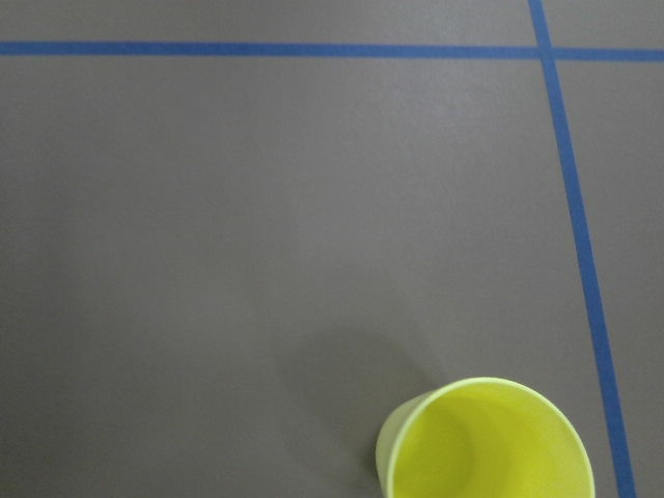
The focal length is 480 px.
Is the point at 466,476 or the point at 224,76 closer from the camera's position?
the point at 466,476

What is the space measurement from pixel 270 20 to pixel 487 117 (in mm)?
150

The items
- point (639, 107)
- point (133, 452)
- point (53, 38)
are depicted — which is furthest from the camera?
point (639, 107)

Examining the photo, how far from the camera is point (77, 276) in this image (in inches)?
10.02

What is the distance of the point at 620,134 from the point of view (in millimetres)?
308

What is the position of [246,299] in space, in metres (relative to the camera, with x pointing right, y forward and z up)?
(-0.046, 0.259, -0.025)

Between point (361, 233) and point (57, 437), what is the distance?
18.6 centimetres

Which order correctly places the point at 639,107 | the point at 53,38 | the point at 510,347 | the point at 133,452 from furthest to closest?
the point at 639,107 → the point at 53,38 → the point at 510,347 → the point at 133,452

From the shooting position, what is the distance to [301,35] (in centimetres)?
30.3

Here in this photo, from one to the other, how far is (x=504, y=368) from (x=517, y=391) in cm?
6.1

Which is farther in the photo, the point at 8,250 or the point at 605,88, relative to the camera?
the point at 605,88

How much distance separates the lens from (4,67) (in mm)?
281

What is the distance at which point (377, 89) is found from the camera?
299mm

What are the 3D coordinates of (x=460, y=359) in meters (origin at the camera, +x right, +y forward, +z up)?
(0.070, 0.263, -0.059)

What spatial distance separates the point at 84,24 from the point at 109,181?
0.345 feet

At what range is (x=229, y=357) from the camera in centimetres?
25.2

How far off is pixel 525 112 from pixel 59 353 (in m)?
0.303

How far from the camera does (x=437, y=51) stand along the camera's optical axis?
31.0cm

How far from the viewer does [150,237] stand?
263 mm

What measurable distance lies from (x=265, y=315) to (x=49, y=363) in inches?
4.34

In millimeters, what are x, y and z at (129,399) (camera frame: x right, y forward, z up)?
(-102, 242, -74)

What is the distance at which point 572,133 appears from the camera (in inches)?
12.00

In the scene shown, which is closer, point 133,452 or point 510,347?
point 133,452
